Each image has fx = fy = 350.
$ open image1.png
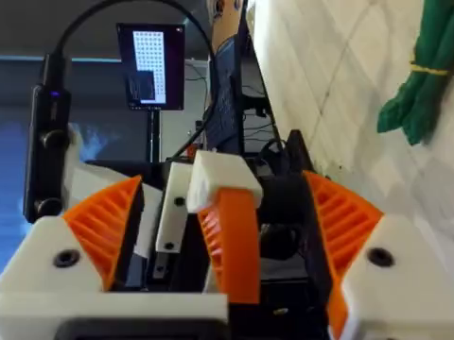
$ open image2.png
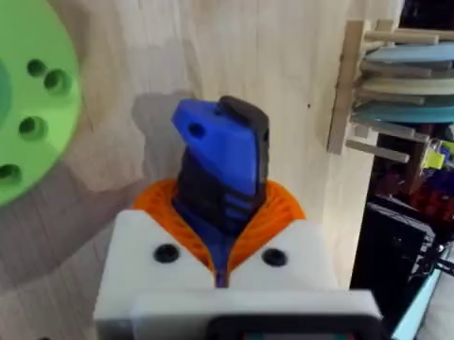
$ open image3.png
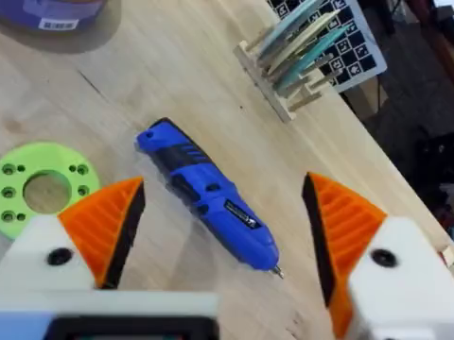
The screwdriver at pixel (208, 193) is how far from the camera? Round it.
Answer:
The camera is 0.35 m from the screwdriver at pixel (208, 193).
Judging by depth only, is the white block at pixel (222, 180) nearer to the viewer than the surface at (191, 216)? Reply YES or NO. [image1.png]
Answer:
YES
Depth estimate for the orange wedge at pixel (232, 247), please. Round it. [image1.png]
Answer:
It's roughly 0.15 m from the lens.
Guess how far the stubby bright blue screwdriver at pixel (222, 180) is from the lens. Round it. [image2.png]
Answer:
0.17 m, roughly.
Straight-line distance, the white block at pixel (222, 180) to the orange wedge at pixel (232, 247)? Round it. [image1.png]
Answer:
Roughly 0.03 m in a straight line.
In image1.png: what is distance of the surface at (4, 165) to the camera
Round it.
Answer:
Approximately 2.46 m.
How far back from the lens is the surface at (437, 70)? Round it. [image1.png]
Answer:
It's about 0.24 m away.
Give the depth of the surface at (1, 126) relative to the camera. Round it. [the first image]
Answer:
Depth: 2.62 m.
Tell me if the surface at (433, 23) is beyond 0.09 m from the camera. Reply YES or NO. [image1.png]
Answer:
YES
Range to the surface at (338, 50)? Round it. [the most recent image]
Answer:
About 1.42 m.
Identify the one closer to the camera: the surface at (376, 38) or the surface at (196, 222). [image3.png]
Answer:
The surface at (196, 222) sits closer.
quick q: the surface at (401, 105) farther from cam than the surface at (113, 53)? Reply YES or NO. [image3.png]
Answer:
YES
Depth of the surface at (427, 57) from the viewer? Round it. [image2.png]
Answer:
Looks like 0.27 m.
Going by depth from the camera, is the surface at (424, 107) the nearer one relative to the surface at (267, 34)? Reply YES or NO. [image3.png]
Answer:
NO
